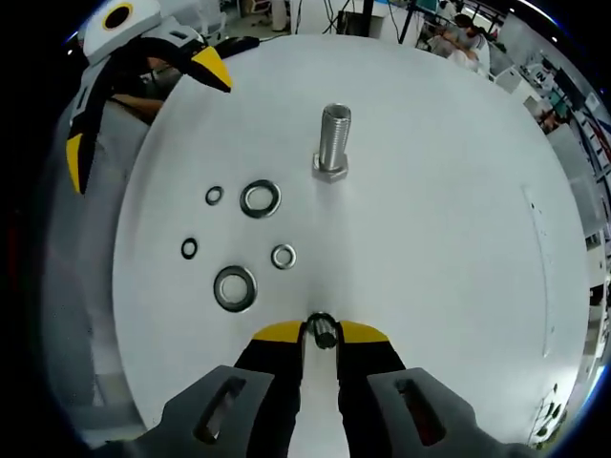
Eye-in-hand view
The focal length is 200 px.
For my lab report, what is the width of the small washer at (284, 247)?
18mm
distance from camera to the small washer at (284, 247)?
152mm
